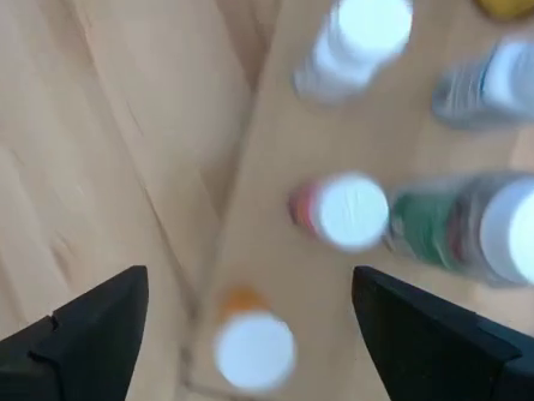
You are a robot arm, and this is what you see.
**Question:** How far is the orange white-capped bottle seen at (255, 347) laterally from where the fingertips are? Tell me briefly.
**Answer:** Estimate: 0.010 m right.

**Question:** How far must you still advance to be level with the orange white-capped bottle seen at (255, 347)? Tell me briefly.
**Answer:** About 0.074 m, forward only.

**Question:** Need the vertical delta between the gripper's pointing axis and the orange white-capped bottle seen at (255, 347) in end-effector coordinates. Answer in a sentence.
**Answer:** Shift 0.084 m down to line up.

